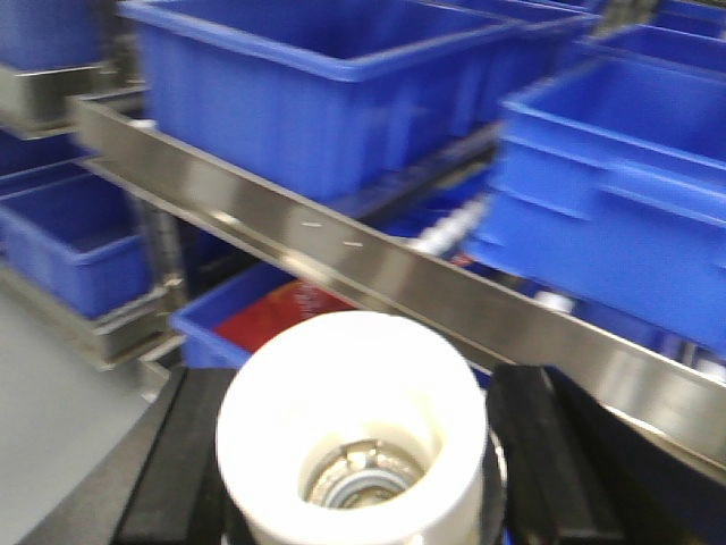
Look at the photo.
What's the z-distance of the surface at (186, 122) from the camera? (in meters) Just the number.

0.734

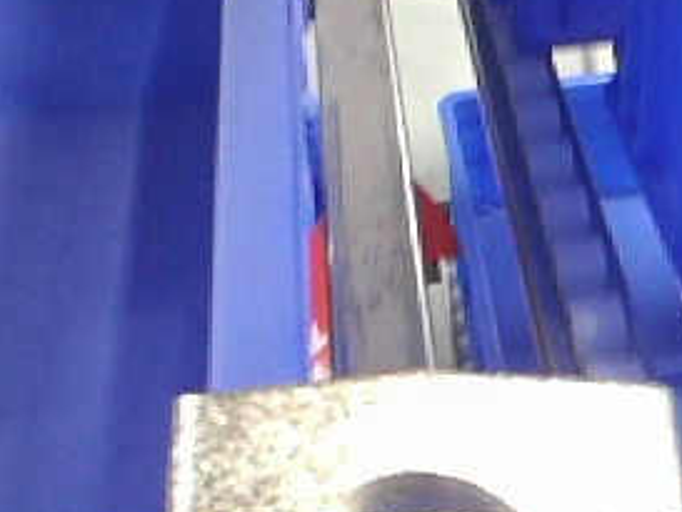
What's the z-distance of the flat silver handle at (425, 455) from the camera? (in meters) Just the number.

0.111

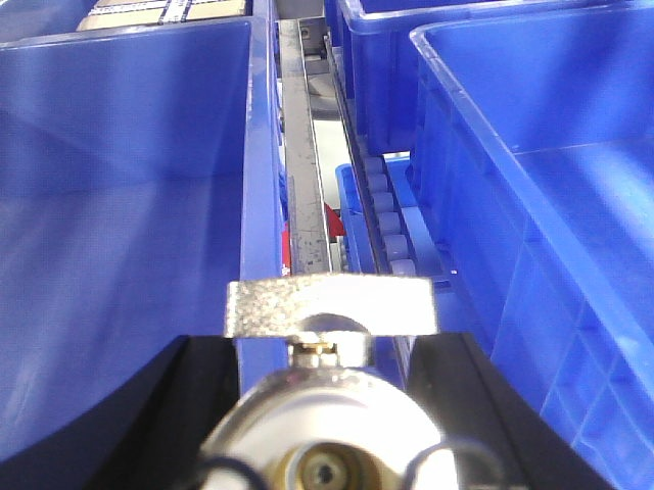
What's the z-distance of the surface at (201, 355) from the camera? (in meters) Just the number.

0.103

